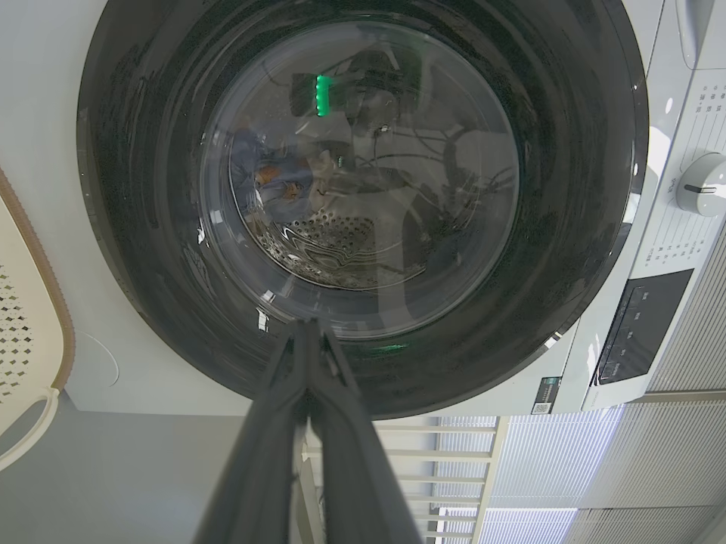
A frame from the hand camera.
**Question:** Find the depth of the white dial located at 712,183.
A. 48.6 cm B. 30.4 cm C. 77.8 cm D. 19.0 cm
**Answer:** B

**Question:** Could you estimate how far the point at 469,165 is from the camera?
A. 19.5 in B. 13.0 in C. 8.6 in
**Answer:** B

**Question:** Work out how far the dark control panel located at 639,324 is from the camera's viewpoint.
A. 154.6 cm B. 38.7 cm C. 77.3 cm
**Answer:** B

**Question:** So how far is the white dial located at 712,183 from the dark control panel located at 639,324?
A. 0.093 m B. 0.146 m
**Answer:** B

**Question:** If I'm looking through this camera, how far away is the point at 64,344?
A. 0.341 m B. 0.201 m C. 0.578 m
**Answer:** A

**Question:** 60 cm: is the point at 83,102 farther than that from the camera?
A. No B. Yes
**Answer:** A

